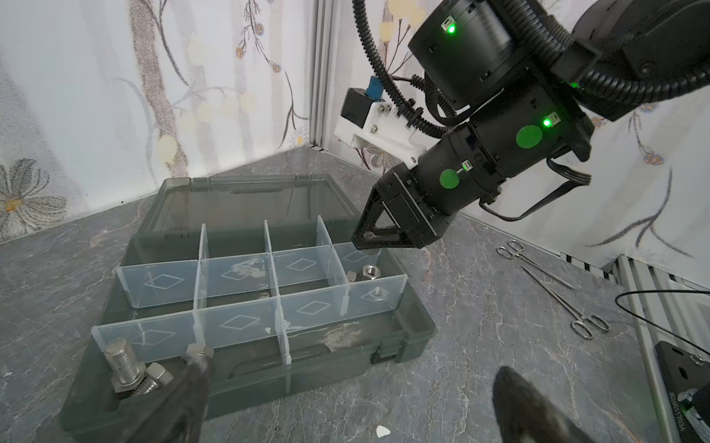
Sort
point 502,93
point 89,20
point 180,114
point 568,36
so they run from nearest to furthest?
point 568,36
point 502,93
point 89,20
point 180,114

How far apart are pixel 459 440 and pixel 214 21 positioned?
0.652 metres

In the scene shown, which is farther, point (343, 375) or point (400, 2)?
point (400, 2)

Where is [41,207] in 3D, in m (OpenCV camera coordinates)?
(-0.431, -0.018, 0.380)

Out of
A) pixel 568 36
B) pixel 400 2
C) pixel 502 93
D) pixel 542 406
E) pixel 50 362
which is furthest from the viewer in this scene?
pixel 400 2

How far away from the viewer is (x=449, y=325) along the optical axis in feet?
1.153

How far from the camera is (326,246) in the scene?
1.117 feet

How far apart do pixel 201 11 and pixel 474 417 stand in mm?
651

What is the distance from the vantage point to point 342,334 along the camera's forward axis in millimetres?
314

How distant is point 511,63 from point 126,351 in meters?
0.328

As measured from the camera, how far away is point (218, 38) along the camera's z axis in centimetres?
50.3

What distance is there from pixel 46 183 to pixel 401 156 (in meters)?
0.479

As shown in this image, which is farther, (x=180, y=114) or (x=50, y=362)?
(x=180, y=114)

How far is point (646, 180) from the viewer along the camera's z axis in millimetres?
486

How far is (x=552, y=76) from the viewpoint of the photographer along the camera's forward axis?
0.550 feet

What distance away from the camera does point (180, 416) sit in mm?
83

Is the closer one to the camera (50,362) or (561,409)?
(50,362)

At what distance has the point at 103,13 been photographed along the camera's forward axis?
0.367 metres

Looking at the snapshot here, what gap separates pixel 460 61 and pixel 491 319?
0.308 metres

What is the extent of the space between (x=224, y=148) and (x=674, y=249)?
84.2cm

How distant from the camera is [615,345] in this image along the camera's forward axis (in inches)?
14.65

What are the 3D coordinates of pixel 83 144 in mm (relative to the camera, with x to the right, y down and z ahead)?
(-388, -103, 394)

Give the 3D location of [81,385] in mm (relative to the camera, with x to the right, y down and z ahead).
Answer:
(-194, 109, 200)
